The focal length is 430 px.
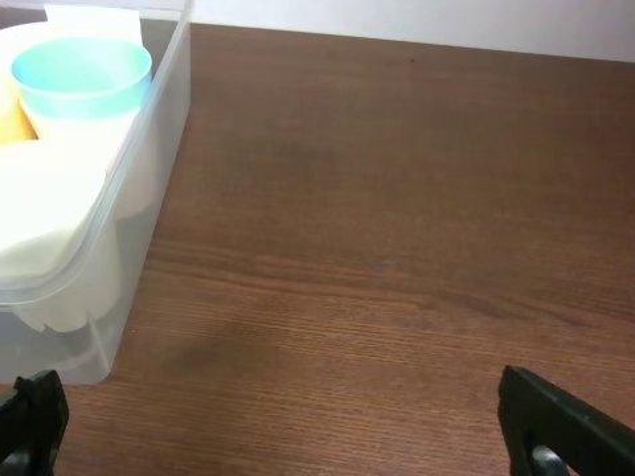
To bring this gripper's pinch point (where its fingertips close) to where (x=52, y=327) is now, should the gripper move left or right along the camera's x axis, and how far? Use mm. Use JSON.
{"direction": "left", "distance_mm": 103}

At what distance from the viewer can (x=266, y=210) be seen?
0.325m

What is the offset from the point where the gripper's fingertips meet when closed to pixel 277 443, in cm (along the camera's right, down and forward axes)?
(-1.0, 6.8, 11.8)

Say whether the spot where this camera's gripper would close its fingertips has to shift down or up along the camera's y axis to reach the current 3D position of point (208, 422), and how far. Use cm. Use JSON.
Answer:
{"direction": "down", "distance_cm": 6.0}

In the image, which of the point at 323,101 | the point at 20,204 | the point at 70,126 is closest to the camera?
the point at 20,204

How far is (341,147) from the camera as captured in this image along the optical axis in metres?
0.394

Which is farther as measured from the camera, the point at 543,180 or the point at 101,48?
the point at 543,180

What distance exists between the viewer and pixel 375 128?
421 mm

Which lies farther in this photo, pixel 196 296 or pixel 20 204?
pixel 196 296

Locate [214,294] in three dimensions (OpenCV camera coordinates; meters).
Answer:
(-0.066, 0.036, 0.268)

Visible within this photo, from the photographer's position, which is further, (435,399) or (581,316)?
(581,316)

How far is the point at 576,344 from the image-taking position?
0.279 m

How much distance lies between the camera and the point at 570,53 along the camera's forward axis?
1.923ft

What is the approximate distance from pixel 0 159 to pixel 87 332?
10.1 cm

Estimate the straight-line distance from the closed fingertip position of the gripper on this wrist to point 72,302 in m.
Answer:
0.110

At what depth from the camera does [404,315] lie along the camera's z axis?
27.6 centimetres

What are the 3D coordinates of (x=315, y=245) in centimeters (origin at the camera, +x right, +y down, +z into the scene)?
(-0.2, 0.5, 30.8)

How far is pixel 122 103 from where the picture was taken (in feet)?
0.738

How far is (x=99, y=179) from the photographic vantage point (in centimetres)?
20.4

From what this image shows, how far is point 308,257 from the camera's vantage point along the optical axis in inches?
11.77

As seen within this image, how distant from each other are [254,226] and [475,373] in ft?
0.561

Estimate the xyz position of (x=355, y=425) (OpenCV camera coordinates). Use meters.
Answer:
(0.019, 0.097, 0.225)

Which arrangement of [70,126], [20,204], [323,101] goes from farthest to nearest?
[323,101] → [70,126] → [20,204]

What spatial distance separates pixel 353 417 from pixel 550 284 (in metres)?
0.174

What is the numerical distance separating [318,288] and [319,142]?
6.53 inches

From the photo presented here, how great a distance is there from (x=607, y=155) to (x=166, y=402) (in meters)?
0.444

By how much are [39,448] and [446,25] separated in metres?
0.616
